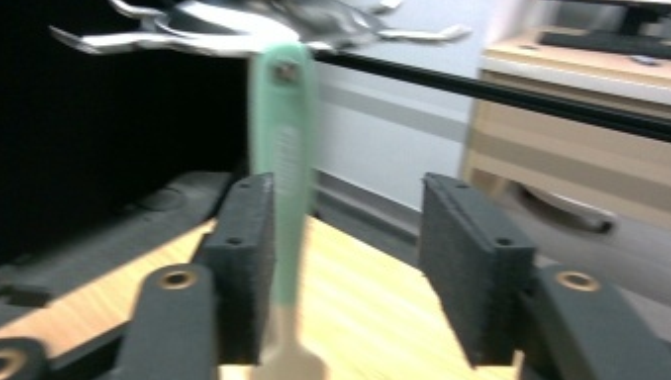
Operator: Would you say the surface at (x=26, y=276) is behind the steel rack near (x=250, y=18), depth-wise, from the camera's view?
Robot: Yes.
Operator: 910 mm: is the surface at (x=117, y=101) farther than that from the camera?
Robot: Yes.
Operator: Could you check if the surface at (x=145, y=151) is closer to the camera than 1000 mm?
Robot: No.
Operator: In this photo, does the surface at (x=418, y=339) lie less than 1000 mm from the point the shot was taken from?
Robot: Yes.
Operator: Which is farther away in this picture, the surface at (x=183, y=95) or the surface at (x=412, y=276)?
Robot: surface at (x=183, y=95)
